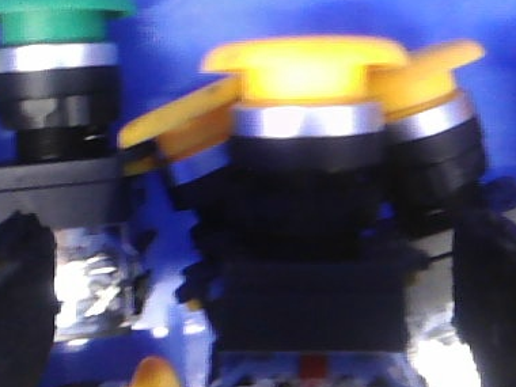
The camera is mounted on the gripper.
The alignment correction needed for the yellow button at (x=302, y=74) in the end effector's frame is 0.4 inches right and 1.4 inches up.
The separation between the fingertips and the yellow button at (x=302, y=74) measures 1.6 inches.
